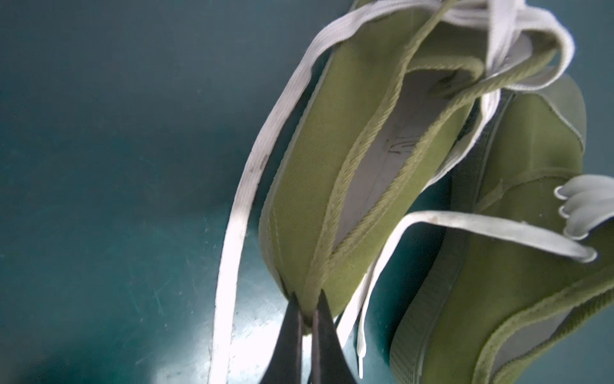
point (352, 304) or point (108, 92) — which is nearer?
point (108, 92)

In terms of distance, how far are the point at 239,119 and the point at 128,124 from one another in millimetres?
59

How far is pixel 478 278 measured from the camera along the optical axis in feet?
0.413

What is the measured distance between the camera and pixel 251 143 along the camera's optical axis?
0.137 meters

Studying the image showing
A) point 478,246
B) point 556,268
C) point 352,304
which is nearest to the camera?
point 556,268

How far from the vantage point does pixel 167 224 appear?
12.7 cm

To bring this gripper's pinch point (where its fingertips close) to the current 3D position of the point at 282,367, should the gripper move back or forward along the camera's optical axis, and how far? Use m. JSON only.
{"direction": "back", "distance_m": 0.035}

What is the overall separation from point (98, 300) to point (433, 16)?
0.217m

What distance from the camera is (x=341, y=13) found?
14.8 centimetres

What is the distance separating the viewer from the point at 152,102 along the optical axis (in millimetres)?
122

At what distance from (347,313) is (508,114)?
0.171 meters

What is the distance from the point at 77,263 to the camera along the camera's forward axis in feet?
0.380

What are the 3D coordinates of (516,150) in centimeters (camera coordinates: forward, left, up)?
(13.6, -13.5, 2.1)

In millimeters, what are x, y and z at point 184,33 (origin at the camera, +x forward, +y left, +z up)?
(124, 70, 83)

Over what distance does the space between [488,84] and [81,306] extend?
0.752 ft

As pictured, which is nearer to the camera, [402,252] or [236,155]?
[236,155]

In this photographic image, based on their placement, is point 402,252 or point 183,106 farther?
point 402,252

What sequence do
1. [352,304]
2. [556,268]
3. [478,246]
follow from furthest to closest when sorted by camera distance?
[352,304], [478,246], [556,268]

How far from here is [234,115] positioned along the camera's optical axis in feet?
0.438

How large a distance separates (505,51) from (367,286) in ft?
0.491

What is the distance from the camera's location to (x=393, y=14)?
11.5cm

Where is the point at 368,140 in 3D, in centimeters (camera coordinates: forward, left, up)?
(9.3, -2.8, 1.9)

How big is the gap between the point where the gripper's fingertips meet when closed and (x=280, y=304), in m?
0.060

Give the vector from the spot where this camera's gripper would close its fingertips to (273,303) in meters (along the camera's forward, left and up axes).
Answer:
(0.050, 0.021, -0.024)

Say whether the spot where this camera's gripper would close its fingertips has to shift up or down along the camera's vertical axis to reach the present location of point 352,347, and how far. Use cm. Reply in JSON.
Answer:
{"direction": "down", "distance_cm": 6.5}

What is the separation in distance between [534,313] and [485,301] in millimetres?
19

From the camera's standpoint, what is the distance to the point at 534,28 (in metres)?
0.094
